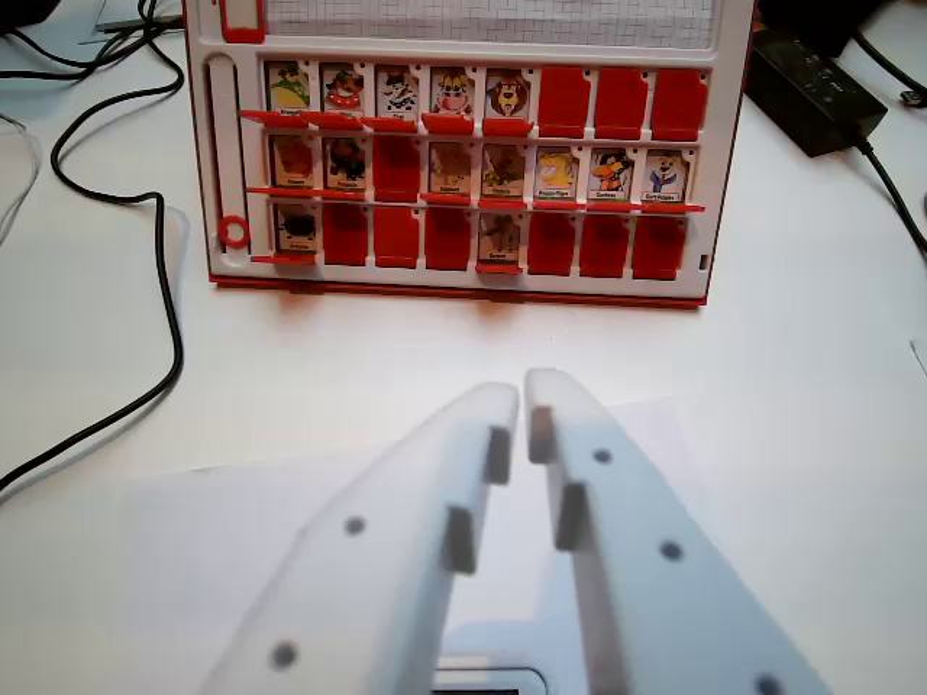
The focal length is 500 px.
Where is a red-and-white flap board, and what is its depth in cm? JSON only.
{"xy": [461, 284], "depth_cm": 30.9}
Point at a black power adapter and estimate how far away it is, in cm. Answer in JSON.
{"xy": [816, 90], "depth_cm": 36.8}
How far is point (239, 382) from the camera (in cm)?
28.8
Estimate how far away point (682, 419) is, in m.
0.277
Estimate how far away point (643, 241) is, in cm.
29.7
